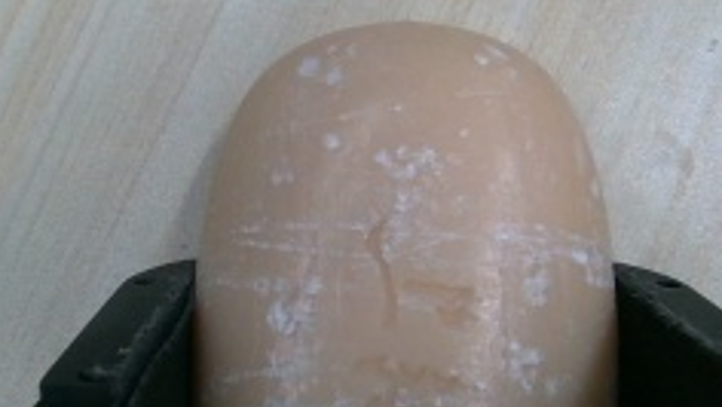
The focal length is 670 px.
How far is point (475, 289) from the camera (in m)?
0.07
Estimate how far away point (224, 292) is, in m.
0.08
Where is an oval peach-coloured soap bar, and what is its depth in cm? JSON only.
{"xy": [405, 295], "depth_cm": 7.3}
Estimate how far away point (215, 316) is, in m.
0.08
